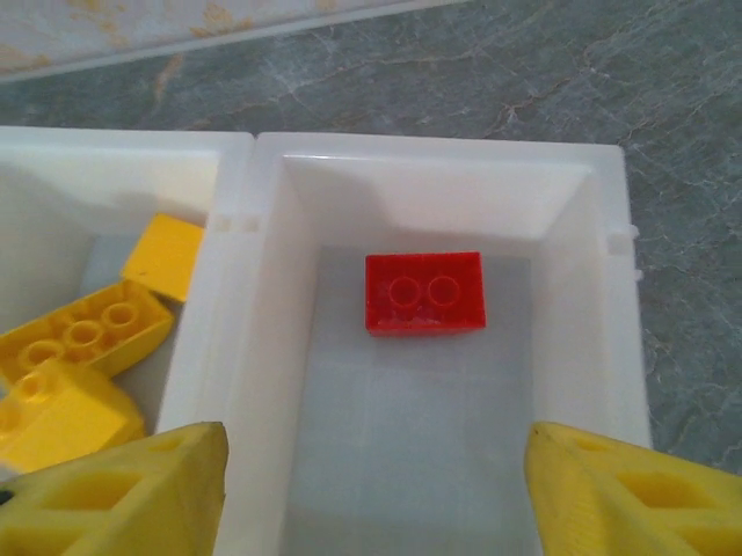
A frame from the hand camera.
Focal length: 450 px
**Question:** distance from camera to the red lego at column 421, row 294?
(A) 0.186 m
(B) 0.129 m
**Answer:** (A)

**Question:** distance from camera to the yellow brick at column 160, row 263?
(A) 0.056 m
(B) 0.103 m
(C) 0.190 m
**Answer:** (C)

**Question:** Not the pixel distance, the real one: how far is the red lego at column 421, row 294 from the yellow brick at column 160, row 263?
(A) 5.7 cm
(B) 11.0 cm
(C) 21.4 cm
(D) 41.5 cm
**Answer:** (B)

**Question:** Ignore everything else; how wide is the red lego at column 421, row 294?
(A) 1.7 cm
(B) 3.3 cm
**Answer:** (B)

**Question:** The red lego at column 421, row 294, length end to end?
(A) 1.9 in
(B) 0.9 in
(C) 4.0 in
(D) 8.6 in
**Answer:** (A)

